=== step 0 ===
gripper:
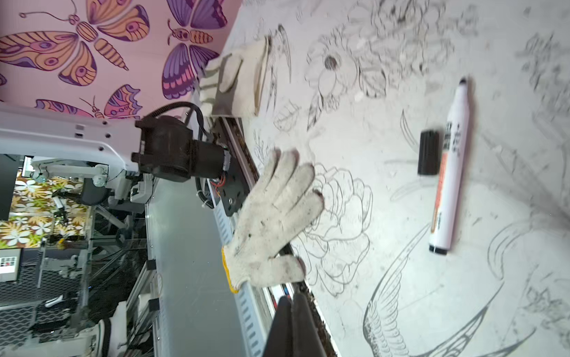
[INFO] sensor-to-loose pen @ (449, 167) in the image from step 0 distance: 7 inches
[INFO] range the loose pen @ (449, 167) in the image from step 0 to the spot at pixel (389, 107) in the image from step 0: 3 inches
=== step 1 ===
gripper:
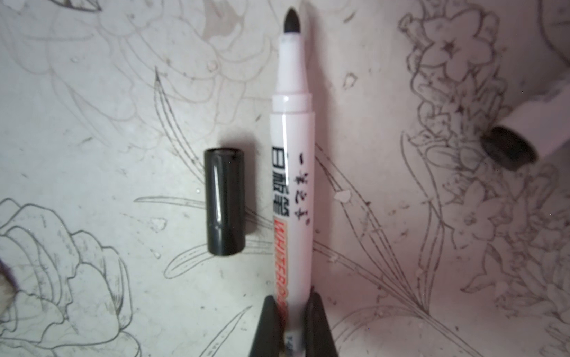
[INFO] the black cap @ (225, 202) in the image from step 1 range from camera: 3 inches
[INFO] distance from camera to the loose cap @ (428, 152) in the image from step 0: 7 inches
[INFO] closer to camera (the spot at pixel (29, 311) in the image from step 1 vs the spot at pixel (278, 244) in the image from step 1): the spot at pixel (278, 244) in the image from step 1
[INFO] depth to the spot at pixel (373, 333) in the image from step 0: 8 inches
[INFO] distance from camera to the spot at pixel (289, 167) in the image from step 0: 13 inches
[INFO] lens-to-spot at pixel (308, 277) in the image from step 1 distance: 3 inches
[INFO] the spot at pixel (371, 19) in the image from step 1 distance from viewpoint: 3 inches
